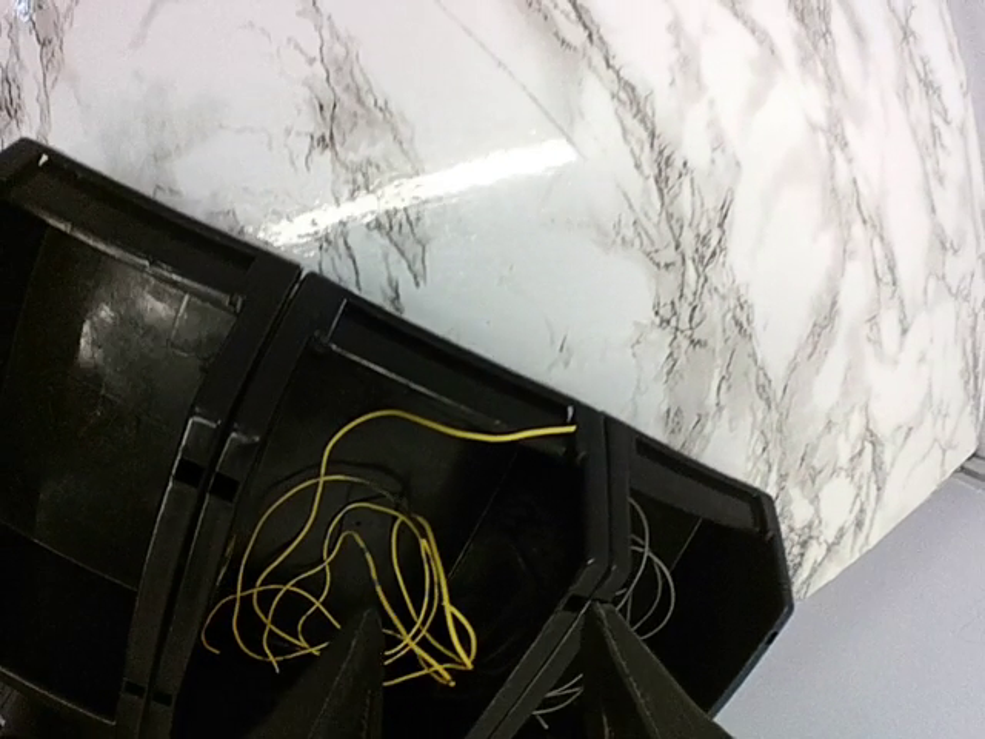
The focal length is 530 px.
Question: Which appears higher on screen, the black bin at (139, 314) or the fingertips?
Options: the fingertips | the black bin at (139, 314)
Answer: the black bin at (139, 314)

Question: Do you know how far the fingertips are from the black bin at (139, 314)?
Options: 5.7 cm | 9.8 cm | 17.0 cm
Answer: 17.0 cm

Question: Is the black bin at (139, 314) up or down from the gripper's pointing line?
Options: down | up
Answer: up

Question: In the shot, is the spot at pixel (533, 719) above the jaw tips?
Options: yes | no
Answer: no

